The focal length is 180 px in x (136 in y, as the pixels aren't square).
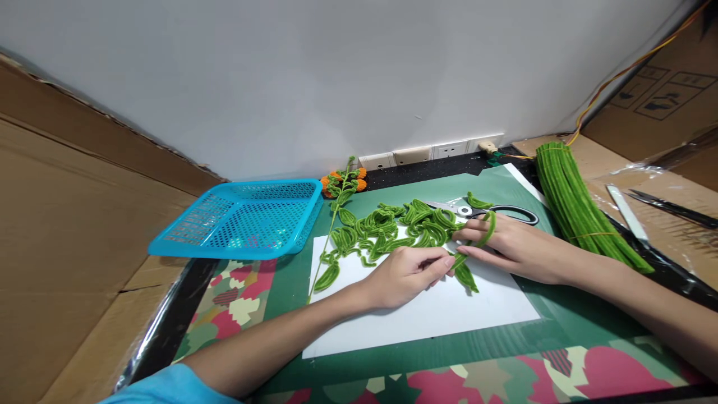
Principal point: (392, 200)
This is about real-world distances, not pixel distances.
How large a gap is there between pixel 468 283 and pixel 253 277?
1.136ft

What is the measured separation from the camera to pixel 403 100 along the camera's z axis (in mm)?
337

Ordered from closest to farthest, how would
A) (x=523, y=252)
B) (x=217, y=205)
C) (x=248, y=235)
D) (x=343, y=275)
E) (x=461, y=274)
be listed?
(x=523, y=252) → (x=461, y=274) → (x=343, y=275) → (x=248, y=235) → (x=217, y=205)

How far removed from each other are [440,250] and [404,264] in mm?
54

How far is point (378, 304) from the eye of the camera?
20.7cm

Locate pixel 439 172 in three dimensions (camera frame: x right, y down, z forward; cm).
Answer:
(11.0, -8.7, 41.9)

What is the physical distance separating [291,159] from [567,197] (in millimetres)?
531

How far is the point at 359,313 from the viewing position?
0.209 metres

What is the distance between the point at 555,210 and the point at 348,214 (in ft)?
1.189

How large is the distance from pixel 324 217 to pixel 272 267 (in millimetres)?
144

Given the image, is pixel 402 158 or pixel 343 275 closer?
pixel 343 275

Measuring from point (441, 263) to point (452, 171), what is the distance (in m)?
0.283

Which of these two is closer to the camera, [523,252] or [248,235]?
[523,252]

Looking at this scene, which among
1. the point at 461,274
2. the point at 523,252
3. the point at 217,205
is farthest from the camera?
the point at 217,205

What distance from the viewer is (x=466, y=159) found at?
440 mm

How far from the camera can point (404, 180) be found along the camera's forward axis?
419mm

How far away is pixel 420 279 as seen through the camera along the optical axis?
0.209 metres

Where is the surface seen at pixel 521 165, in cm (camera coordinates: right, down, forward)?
(28.6, -10.4, 39.8)

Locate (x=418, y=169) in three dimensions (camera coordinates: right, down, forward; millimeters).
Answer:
(63, -103, 442)

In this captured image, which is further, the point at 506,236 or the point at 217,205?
the point at 217,205

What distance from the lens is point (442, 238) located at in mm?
290

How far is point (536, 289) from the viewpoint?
237 millimetres

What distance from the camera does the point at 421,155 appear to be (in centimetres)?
43.7
